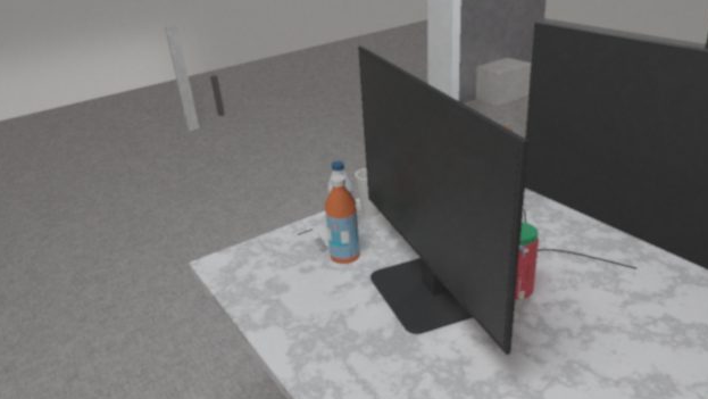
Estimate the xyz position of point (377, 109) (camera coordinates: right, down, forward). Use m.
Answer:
(0.049, -0.182, 1.204)

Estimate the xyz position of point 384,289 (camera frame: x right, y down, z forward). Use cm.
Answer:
(6.4, 18.5, 120.3)

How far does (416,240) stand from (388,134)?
0.717 ft

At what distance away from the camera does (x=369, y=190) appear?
54.03 inches

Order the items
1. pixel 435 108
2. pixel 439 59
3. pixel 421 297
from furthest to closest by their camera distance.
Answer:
pixel 439 59 > pixel 421 297 > pixel 435 108

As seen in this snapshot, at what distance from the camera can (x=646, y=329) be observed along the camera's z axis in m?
1.062

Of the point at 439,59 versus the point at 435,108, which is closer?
the point at 435,108

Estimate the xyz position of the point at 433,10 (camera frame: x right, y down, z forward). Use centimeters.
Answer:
(37.5, -88.7, 280.8)

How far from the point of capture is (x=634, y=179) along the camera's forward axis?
5.279ft

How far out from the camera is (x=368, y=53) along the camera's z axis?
3.881 ft

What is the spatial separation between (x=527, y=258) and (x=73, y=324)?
6.624 feet

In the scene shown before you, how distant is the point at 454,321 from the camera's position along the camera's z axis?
110.4cm

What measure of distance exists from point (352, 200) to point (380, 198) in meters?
0.082

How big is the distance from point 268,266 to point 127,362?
1174mm

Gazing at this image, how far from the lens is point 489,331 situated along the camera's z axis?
3.124ft

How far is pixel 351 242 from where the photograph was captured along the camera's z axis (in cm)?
128.9

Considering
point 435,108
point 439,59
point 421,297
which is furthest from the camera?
point 439,59

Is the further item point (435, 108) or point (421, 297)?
point (421, 297)

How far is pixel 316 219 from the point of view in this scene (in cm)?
149.5

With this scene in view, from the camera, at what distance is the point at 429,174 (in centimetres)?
103.7

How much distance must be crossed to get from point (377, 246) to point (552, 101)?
0.772 meters

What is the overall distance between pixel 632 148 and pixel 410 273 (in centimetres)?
76.6
